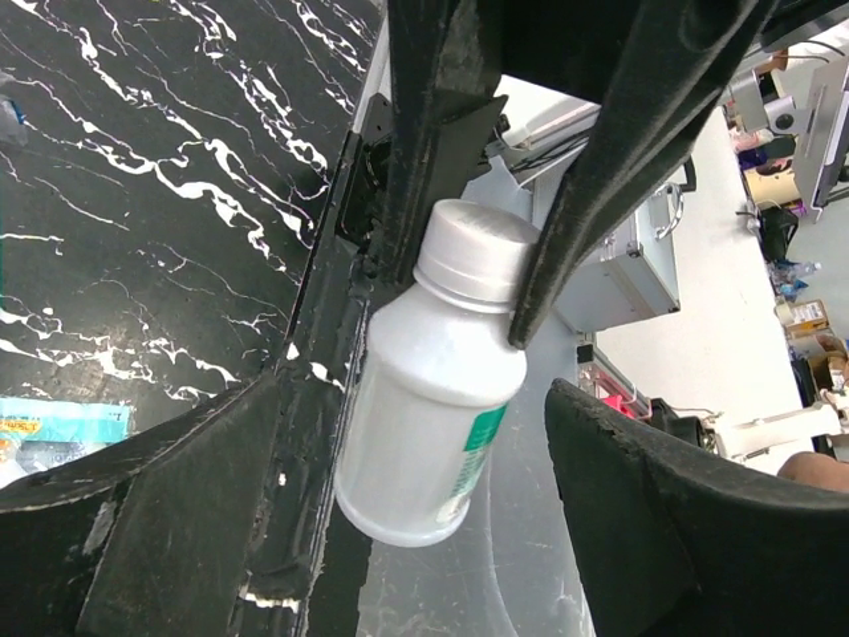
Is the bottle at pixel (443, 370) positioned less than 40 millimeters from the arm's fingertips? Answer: yes
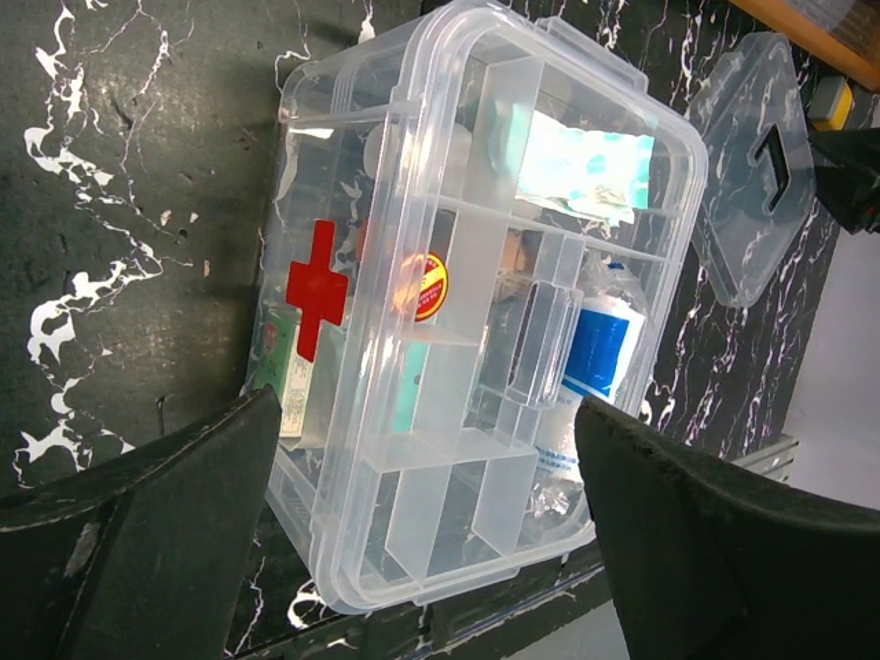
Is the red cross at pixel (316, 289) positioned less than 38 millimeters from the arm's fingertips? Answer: no
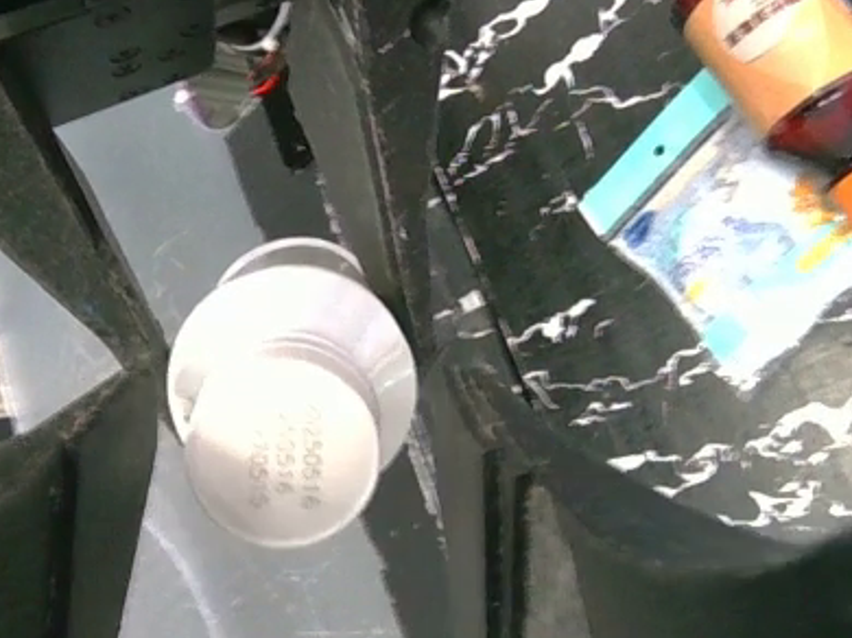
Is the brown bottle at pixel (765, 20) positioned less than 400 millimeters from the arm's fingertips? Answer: yes
